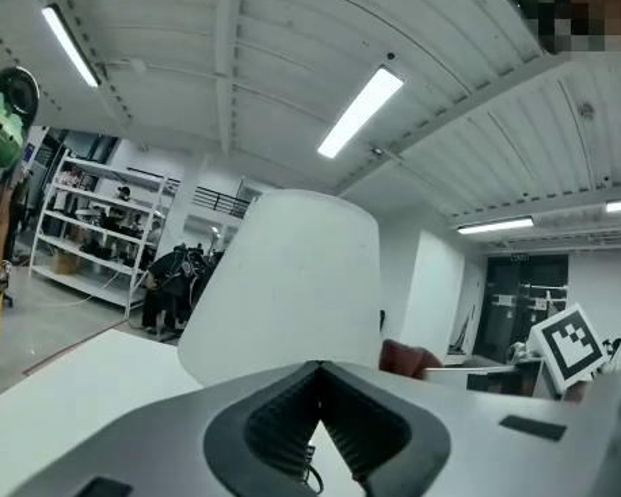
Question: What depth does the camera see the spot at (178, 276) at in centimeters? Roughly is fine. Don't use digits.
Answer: One hundred ninety-three centimetres.

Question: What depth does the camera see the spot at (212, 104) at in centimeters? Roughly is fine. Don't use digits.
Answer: Two hundred twenty-five centimetres.

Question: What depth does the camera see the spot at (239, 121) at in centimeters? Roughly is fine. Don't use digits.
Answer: Two hundred fifty centimetres.

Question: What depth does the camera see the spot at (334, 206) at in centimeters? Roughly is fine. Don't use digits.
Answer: Eighteen centimetres.

